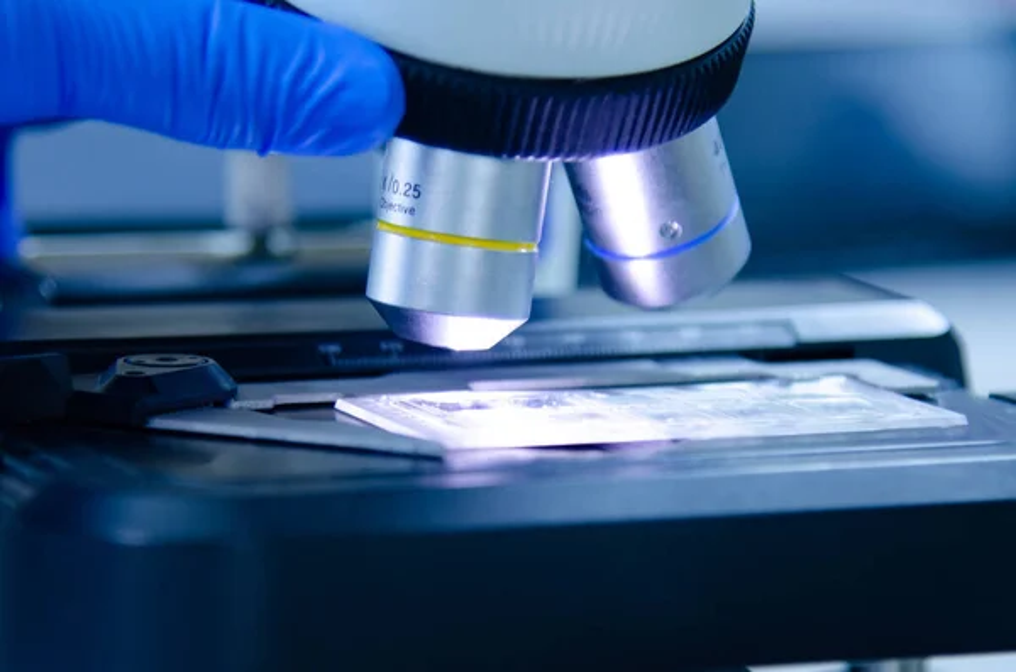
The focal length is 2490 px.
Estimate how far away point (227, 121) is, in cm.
34.7
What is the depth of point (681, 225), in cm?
38.4
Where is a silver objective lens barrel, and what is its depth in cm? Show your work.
Pixel: (456, 244)
Endpoints: (446, 347), (464, 154)
Apparent span = √((464 - 446)² + (347 - 154)²) = 194 px
True span ≈ 2.8 cm
Depth = focal length · true span / apparent span = 2490 · 2.8 / 194 = 35.9 cm
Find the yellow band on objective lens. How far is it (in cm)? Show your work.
Pixel: (458, 239)
Endpoints: (378, 227), (535, 251)
Apparent span = √((535 - 378)² + (251 - 227)²) = 159 px
True span ≈ 2.3 cm
Depth = focal length · true span / apparent span = 2490 · 2.3 / 159 = 36.0 cm
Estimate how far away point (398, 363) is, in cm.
43.1
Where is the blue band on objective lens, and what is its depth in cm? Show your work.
Pixel: (671, 249)
Endpoints: (600, 258), (739, 214)
Apparent span = √((739 - 600)² + (258 - 214)²) = 146 px
True span ≈ 2.3 cm
Depth = focal length · true span / apparent span = 2490 · 2.3 / 146 = 39.2 cm
